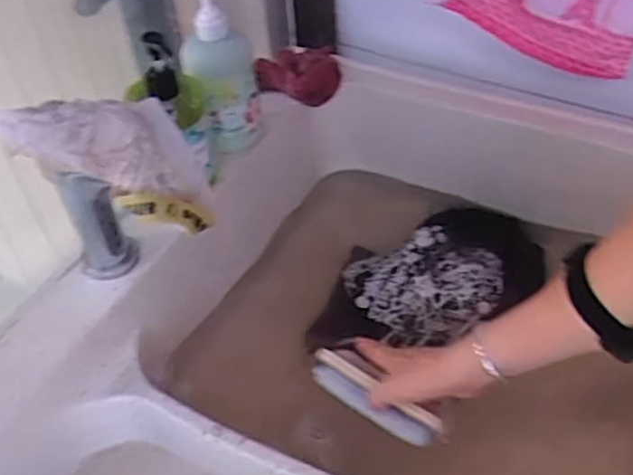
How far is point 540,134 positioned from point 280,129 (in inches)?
11.85

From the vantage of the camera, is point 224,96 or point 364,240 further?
point 364,240

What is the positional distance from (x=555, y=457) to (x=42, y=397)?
1.541 feet

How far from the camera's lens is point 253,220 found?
824 millimetres

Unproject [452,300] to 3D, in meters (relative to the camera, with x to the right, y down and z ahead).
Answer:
(0.154, 0.071, 0.761)

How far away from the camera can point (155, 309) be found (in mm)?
670

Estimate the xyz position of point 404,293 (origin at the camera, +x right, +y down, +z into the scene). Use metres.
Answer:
(0.101, 0.064, 0.768)

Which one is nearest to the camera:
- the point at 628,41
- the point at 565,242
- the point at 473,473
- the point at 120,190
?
the point at 120,190

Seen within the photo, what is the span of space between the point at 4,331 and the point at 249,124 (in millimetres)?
313

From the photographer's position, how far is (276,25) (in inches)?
36.40

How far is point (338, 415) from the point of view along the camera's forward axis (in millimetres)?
660

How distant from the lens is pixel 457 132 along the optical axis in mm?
789

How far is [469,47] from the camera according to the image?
31.95 inches

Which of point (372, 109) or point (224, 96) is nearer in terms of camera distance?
point (224, 96)

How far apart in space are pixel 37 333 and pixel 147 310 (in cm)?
10.1

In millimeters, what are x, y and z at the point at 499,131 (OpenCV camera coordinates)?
(211, -122, 765)

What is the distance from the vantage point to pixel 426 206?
2.858 feet

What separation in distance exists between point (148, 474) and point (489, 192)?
19.58 inches

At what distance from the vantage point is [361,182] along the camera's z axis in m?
0.871

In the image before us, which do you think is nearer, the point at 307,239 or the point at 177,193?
the point at 177,193

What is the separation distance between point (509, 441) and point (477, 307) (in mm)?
158

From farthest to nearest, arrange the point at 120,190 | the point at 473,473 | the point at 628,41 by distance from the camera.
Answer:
the point at 628,41 → the point at 473,473 → the point at 120,190

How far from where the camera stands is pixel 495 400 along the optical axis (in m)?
0.663
